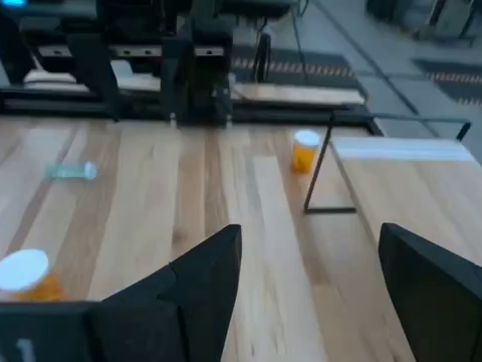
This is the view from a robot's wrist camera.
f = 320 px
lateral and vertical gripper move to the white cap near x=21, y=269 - 26 centimetres left, 13 centimetres down.
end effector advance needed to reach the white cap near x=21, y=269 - 16 centimetres.
